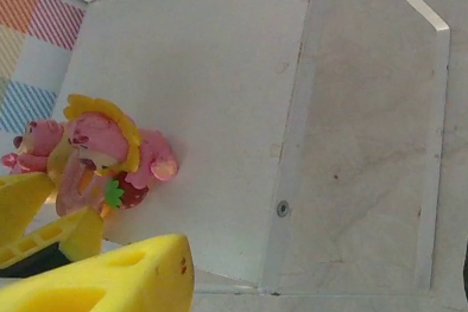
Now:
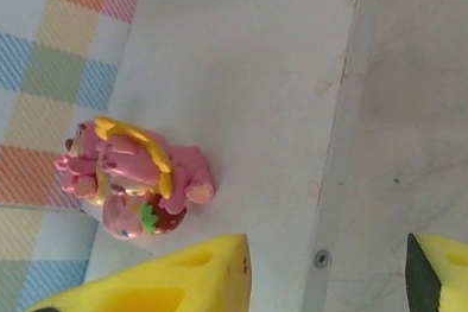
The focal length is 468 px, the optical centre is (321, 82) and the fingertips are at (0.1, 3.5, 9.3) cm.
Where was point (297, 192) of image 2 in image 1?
[259, 156]
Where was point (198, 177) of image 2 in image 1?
[164, 154]
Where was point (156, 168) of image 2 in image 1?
[126, 142]
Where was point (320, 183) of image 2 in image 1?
[281, 144]
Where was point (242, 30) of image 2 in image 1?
[200, 28]
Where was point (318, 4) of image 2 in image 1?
[275, 1]
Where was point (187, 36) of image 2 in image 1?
[141, 38]
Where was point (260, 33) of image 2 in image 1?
[219, 30]
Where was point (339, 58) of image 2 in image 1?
[295, 43]
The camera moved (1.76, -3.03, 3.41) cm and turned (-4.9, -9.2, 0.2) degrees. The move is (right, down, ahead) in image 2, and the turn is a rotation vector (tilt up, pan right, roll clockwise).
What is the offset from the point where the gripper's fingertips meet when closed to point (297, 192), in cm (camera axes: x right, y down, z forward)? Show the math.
In image 1: (259, 156)
Lens distortion: small
Without the rotation = (259, 156) rotated by (4.9, 9.2, -0.2) degrees = (335, 115)
Disparity in y = 115 - 192 = -77 px
Pixels from centre = 115 - 82 = 33 px
Depth = (focal length * move down - pixels from centre * move ahead) / disparity = (468 * (-3.03) - 33 * 3.41) / (-77) = (-1418.04 - 112.53) / (-77) = -1530.57 / (-77) = 19.9 cm
Right of the camera = (x - centre x) * depth / focal length = (297 - 321) * 19.9 / 468 = -1.0 cm
Down from the camera = (y - centre y) * depth / focal length = (192 - 82) * 19.9 / 468 = 4.7 cm
From the fingertips = (right, down, depth) - fingertips = (-1.0, 4.7, 19.9) - (0.1, 3.5, 9.3) = (-1.1, 1.2, 10.6) cm
Between the fingers? no
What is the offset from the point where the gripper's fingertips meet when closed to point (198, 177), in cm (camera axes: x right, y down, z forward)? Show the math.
In image 1: (164, 154)
Lens distortion: small
Without the rotation = (164, 154) rotated by (4.9, 9.2, -0.2) degrees = (245, 112)
Disparity in y = 112 - 177 = -65 px
Pixels from centre = 112 - 82 = 30 px
Depth = (focal length * move down - pixels from centre * move ahead) / disparity = (468 * (-3.03) - 30 * 3.41) / (-65) = (-1418.04 - 102.3) / (-65) = -1520.34 / (-65) = 23.4 cm
Right of the camera = (x - centre x) * depth / focal length = (198 - 321) * 23.4 / 468 = -6.1 cm
Down from the camera = (y - centre y) * depth / focal length = (177 - 82) * 23.4 / 468 = 4.8 cm
From the fingertips = (right, down, depth) - fingertips = (-6.1, 4.8, 23.4) - (0.1, 3.5, 9.3) = (-6.2, 1.3, 14.1) cm
Between the fingers? no
